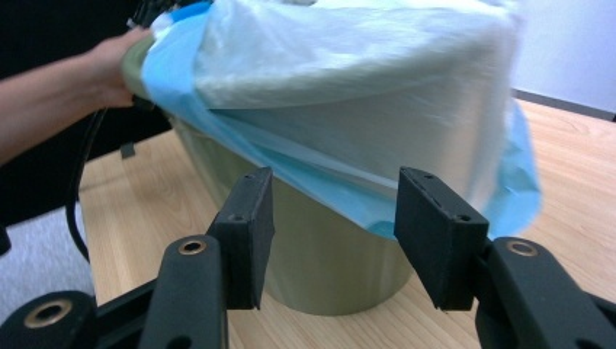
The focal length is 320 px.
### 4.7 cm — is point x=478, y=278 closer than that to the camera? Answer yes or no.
No.

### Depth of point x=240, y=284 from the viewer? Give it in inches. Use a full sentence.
The estimated depth of point x=240, y=284 from the camera is 2.9 in.

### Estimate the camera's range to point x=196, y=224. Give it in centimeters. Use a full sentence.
The camera sees point x=196, y=224 at a depth of 34.7 cm.

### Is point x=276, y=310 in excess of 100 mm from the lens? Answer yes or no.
Yes.

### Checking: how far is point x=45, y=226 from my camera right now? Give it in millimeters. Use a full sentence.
In this image, the depth of point x=45, y=226 is roughly 1370 mm.

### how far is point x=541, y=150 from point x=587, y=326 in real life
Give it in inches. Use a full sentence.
Going straight from point x=587, y=326 to point x=541, y=150 covers 16.1 in.

